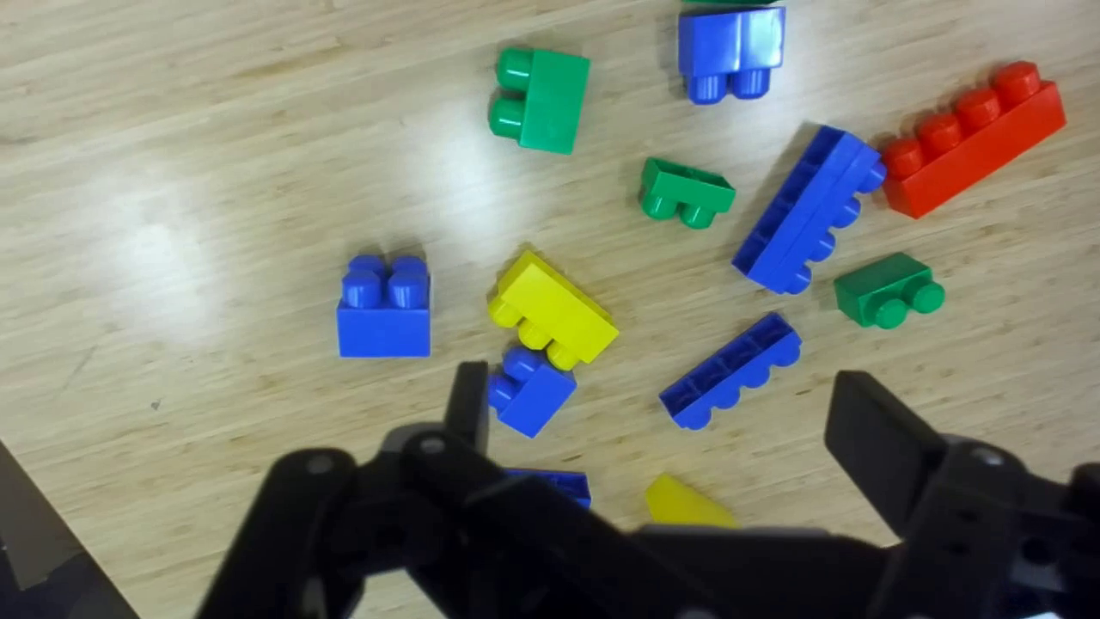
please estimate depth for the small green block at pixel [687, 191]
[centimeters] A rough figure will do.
Depth: 46 cm.

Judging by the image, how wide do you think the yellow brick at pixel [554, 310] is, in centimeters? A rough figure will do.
Maybe 6 cm.

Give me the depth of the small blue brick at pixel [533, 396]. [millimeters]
521 mm, roughly.

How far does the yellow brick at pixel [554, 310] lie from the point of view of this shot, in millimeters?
489 mm, roughly.

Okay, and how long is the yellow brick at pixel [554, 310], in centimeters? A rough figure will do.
Probably 10 cm.

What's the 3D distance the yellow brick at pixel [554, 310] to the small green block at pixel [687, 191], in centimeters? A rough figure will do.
13 cm

